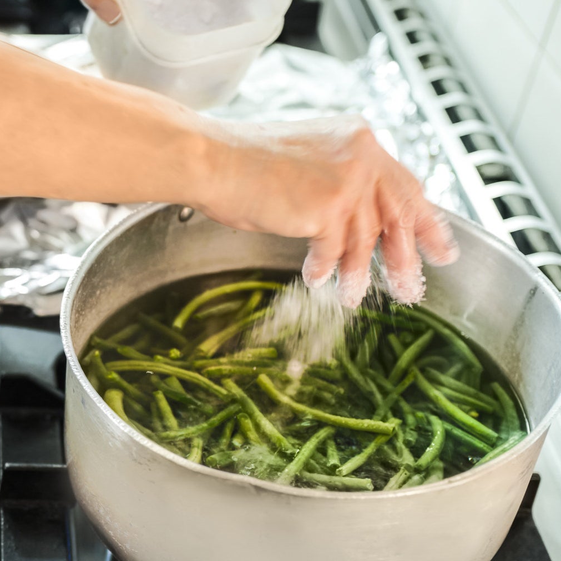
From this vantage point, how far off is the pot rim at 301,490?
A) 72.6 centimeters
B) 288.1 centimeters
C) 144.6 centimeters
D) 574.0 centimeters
A
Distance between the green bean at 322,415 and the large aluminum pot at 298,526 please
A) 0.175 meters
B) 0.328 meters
A
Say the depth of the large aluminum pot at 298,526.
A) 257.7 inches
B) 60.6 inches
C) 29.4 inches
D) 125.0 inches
C
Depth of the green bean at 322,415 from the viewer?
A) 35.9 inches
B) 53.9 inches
A
